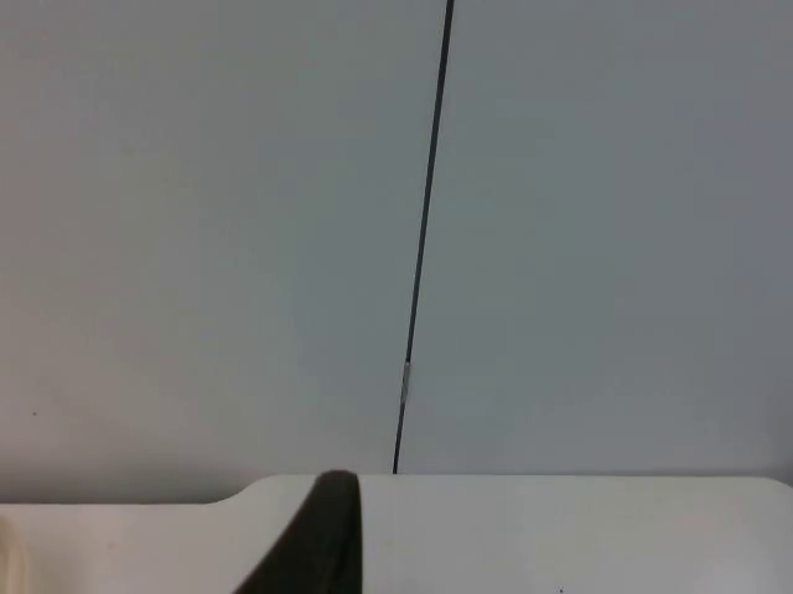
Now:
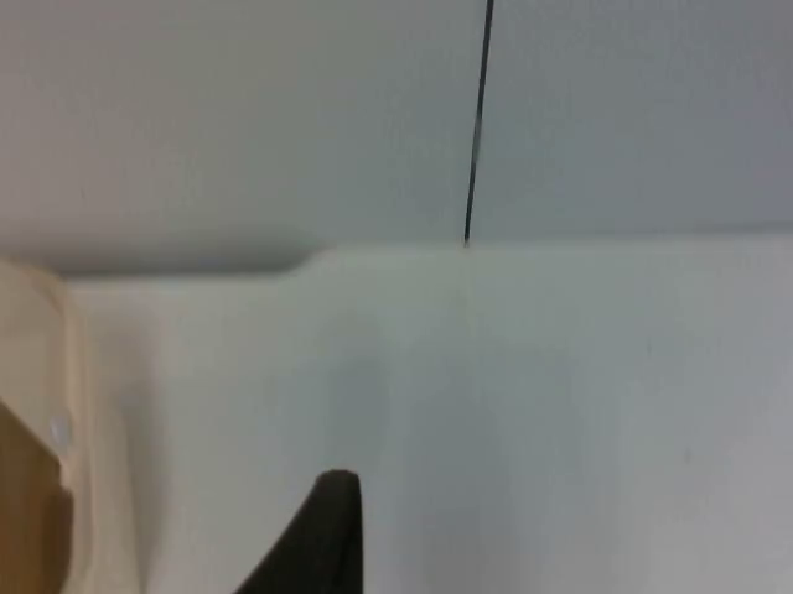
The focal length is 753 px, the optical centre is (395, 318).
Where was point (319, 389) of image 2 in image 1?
out of view
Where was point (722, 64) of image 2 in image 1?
[609, 351]
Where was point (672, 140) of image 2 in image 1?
[571, 406]
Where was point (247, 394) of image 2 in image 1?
out of view
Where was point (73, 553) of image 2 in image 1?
out of view
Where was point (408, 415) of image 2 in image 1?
out of view
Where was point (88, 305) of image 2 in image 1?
[21, 535]
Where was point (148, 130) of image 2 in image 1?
[107, 378]
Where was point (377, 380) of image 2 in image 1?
out of view
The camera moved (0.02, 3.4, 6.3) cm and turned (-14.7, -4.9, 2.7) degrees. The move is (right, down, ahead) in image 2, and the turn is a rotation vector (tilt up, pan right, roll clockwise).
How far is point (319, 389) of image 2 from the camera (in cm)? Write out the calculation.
Match in image 1: out of view, so can't triangulate
Depth ≈ 54.6 cm
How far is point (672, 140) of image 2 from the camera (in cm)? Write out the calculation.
Match in image 1: (571, 406)
Lens distortion: small
With the camera's turn undone = (571, 406) rotated by (14.7, 4.9, -2.7) degrees = (641, 201)
Disparity in y = 201 − 140 = 61 px
Pixels from centre = 201 − 318 = -117 px
Depth = (focal length × move down − pixels from centre × move ahead) / disparity = (753 × 3.4 − (-117) × 6.3) / 61 = (2560.2 − (-737.1)) / 61 = 3297.3 / 61 = 54.1 cm
